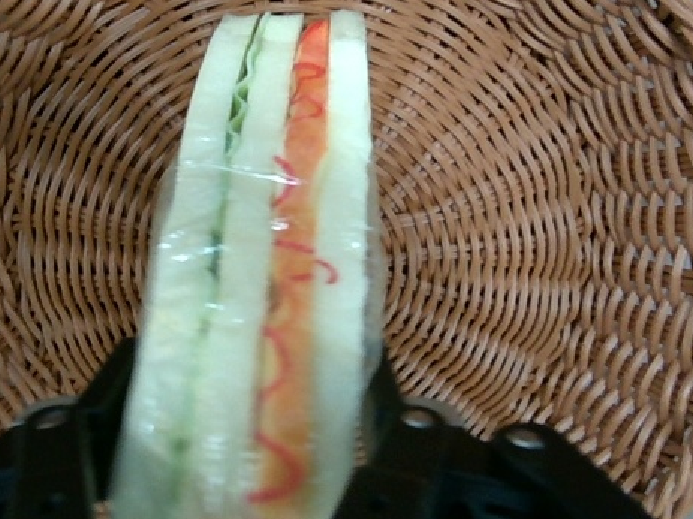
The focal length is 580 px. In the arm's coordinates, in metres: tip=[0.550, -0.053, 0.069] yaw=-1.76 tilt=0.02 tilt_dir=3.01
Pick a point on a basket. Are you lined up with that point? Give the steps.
Basket: at (533, 111)
Where the gripper would land: (255, 364)
Error right in the picture: about 0.097 m
Error up in the picture: about 0.065 m
Picture right, in the arm's axes = (cos(yaw), sin(yaw)) = (cos(-1.76), sin(-1.76)) = (-0.188, -0.982)
Picture up, in the arm's axes = (-sin(yaw), cos(yaw)) = (0.982, -0.188)
Move = error right * picture right + error up * picture up = 0.097 * (-0.188, -0.982) + 0.065 * (0.982, -0.188) = (0.046, -0.107) m
Goal = tip + move = (0.550, -0.053) + (0.046, -0.107) = (0.596, -0.160) m
Length of the move = sqrt(0.046^2 + (-0.107)^2) = 0.116 m
Lined up (within 0.02 m)? 0.116 >= 0.02, so no
